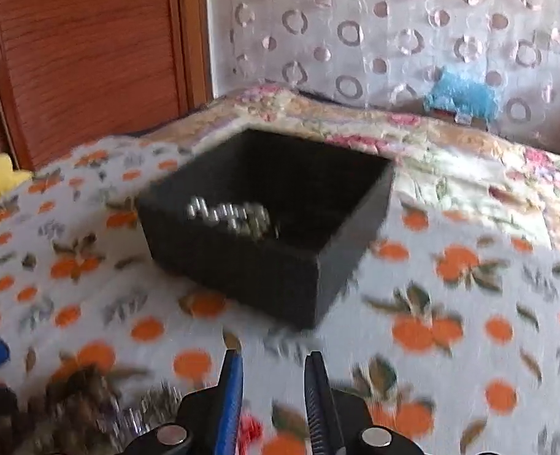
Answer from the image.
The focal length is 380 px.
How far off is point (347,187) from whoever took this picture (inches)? 10.8
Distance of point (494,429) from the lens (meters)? 0.147
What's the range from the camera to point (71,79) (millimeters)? 884
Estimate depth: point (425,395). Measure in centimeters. 16.8
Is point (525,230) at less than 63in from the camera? yes
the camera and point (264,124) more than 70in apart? no
